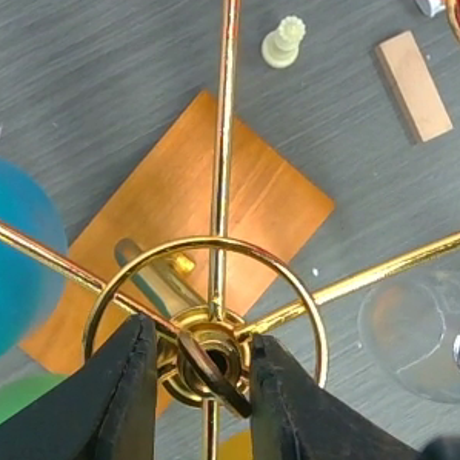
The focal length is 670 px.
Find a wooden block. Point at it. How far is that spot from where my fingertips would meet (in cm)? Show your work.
Where the fingertips would meet: at (202, 344), depth ≈ 14.9 cm
Wooden block: at (414, 90), depth ≈ 46.2 cm
Forward = object depth - fingertip depth = 46.2 - 14.9 = 31.3 cm
Right of the fingertips ≈ 14.1 cm
Down from the fingertips ≈ -13.8 cm
Total distance = √(forward² + right² + down²) = √(31.3² + 14.1² + (-13.8)²) = 37.0 cm
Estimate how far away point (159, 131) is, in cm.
46.4
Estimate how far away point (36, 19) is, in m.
0.45
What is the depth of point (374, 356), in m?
0.48
